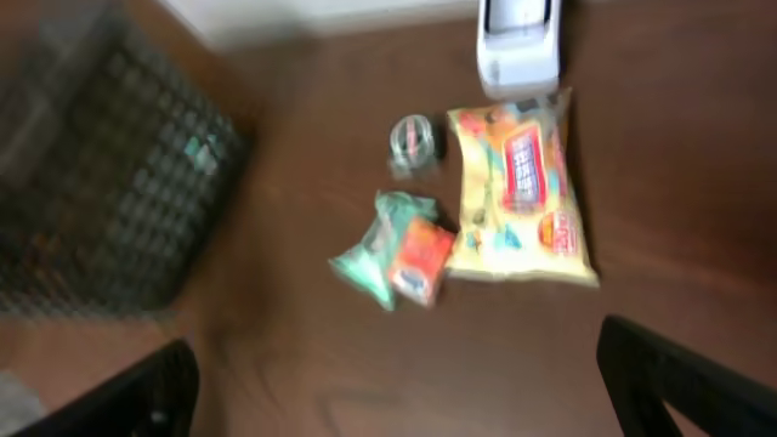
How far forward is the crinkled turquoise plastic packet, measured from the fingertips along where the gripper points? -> 305mm ahead.
